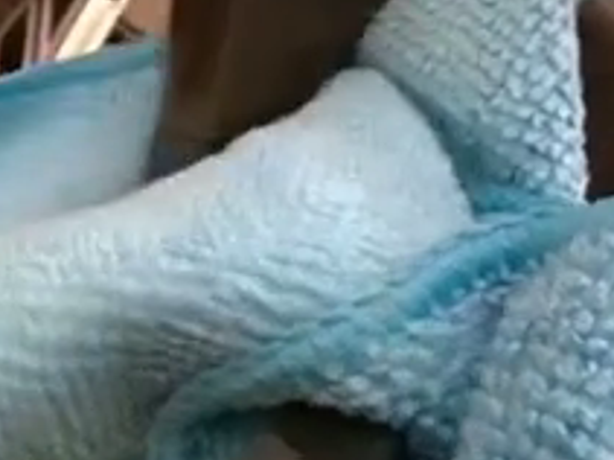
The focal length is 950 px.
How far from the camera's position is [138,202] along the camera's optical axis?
0.093 metres

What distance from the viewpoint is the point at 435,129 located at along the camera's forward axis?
0.097 m

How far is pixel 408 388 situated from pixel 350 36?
0.044 metres

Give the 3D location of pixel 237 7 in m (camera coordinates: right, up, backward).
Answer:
(-0.007, 0.024, -0.101)

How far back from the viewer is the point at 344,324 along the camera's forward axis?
0.081 metres

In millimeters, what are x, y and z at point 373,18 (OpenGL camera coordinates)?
(8, 23, -104)

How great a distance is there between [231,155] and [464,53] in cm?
2.6

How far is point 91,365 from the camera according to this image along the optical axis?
87mm

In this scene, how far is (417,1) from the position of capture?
10.2cm

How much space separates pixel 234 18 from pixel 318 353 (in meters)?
0.040

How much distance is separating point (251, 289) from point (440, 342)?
0.017 meters

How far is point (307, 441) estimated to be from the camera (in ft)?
0.240

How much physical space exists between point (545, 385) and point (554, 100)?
36 mm

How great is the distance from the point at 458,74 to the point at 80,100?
1.86 inches

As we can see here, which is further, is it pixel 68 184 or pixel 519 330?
pixel 68 184

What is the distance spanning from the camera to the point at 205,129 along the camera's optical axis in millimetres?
104

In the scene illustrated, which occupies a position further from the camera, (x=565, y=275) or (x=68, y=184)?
(x=68, y=184)

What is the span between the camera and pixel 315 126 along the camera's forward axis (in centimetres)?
9.6

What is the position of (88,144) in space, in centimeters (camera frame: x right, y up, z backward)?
(-2.6, 1.0, -11.3)

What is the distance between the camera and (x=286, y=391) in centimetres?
8.1
